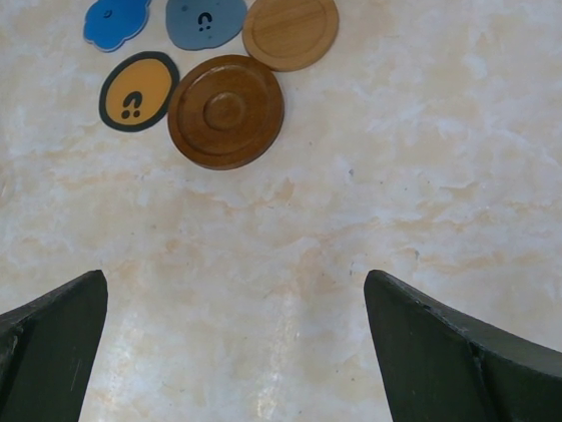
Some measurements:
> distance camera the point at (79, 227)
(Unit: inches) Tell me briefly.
Measured from the camera, the point at (79, 227) is 16.0 in away.
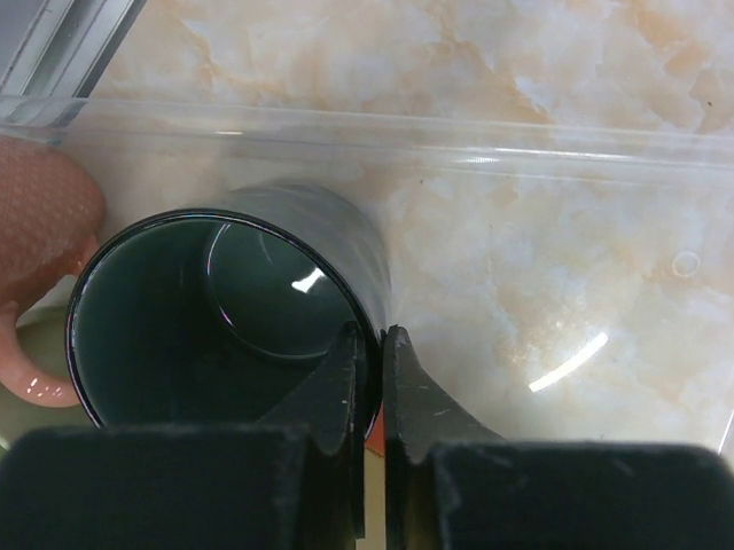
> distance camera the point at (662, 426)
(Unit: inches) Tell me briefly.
Measured from the camera, the point at (662, 426) is 8.8 in away.
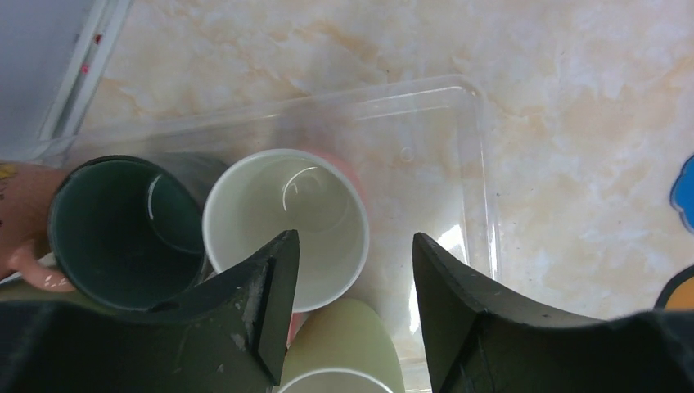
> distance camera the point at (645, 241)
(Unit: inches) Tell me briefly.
Measured from the camera, the point at (645, 241) is 10.8 in away.
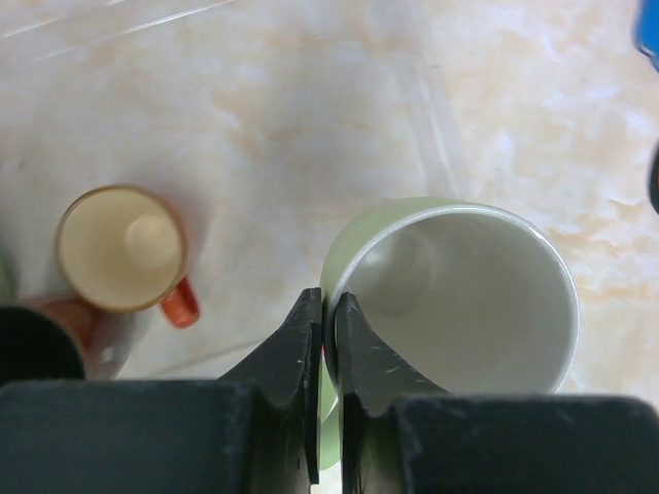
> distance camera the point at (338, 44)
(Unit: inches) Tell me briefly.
Measured from the camera, the point at (338, 44) is 10.7 in away.
